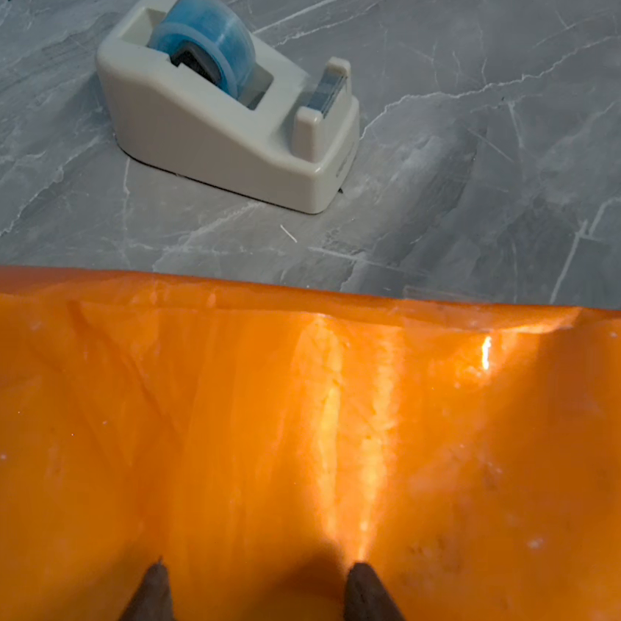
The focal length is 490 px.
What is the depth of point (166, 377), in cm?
11.4
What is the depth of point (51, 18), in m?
0.313
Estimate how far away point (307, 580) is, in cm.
10.1
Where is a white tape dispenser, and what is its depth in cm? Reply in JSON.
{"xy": [220, 114], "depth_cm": 21.0}
